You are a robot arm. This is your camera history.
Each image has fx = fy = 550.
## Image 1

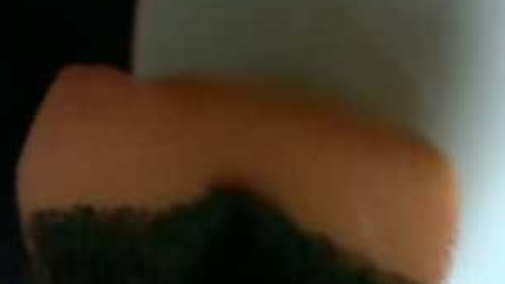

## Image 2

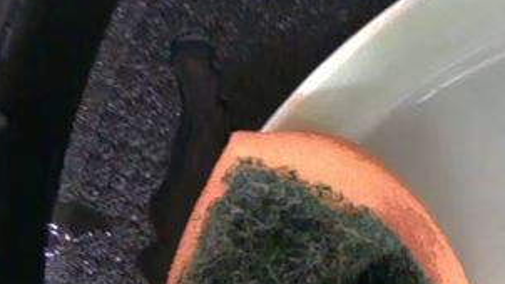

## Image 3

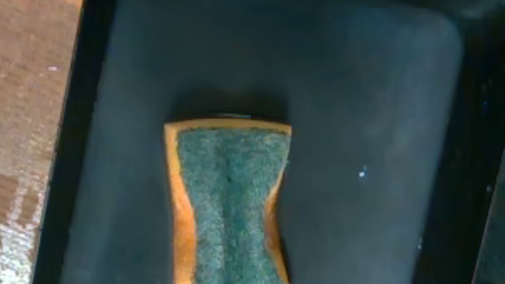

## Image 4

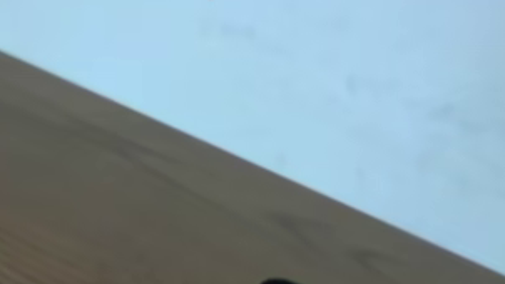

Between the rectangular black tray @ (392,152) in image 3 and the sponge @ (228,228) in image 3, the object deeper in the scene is the rectangular black tray.
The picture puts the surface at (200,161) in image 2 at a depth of 9.8 centimetres.
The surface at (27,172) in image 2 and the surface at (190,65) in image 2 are 3.6 centimetres apart.
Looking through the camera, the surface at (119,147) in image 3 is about 24.6 centimetres away.
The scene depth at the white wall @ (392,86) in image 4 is 58.8 centimetres.
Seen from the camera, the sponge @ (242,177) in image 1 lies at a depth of 8.4 centimetres.
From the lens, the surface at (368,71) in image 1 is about 9.0 centimetres away.
